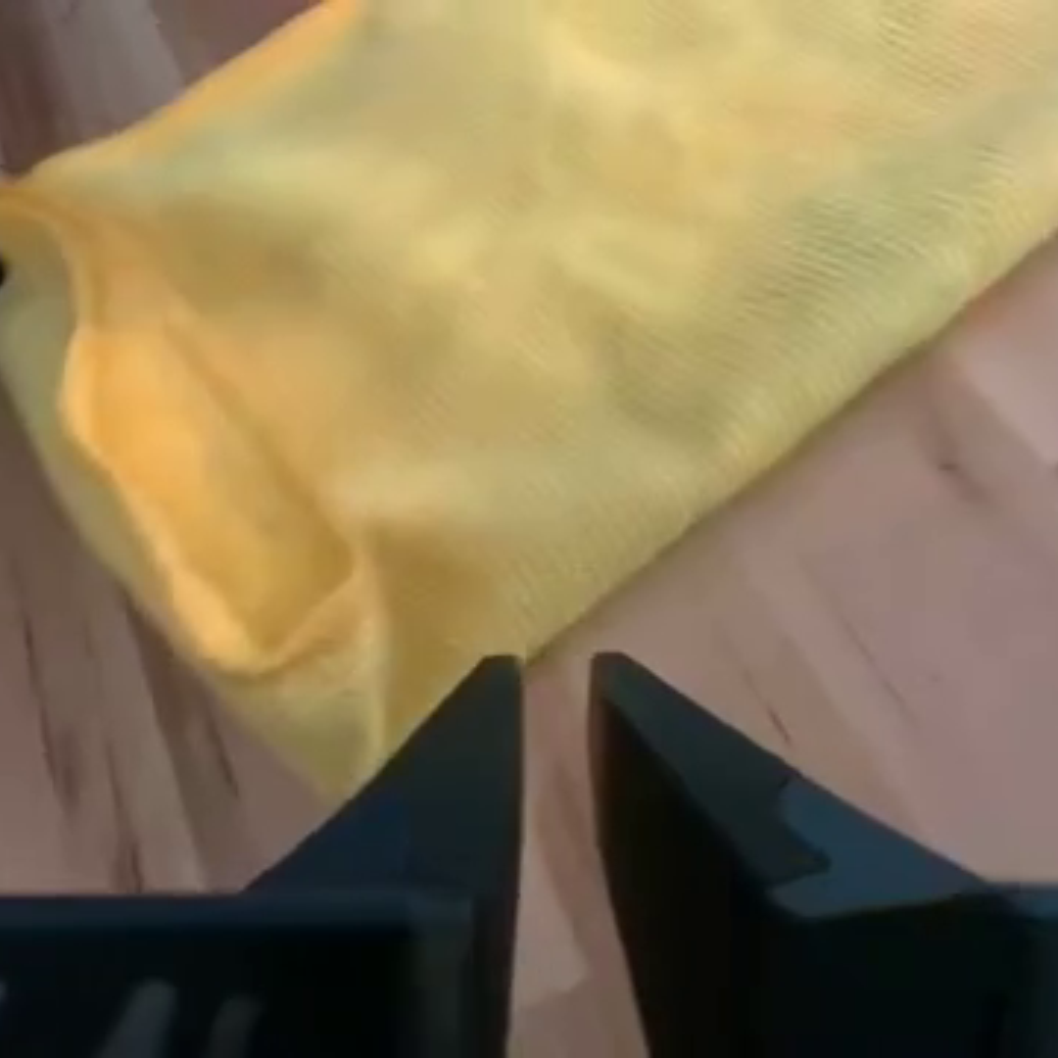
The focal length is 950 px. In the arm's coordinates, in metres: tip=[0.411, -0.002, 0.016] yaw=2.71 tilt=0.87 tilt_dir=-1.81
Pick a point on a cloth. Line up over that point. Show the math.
Cloth: at (433, 310)
Going straight down, the gripper lands at: (588, 749)
Error right in the picture ≈ -0.019 m
Error up in the picture ≈ 0.070 m
Picture right, in the arm's axes = (cos(yaw), sin(yaw)) = (cos(2.71), sin(2.71)) = (-0.908, 0.418)
Picture up, in the arm's axes = (-sin(yaw), cos(yaw)) = (-0.418, -0.908)
Move = error right × picture right + error up × picture up = -0.019 × (-0.908, 0.418) + 0.070 × (-0.418, -0.908) = (-0.012, -0.072) m
Target = tip + move = (0.411, -0.002) + (-0.012, -0.072) = (0.399, -0.074) m
Distance to move = √((-0.012)² + (-0.072)²) = 0.073 m
Lined up to begin with (within 0.02 m)? 0.073 ≥ 0.02, so no
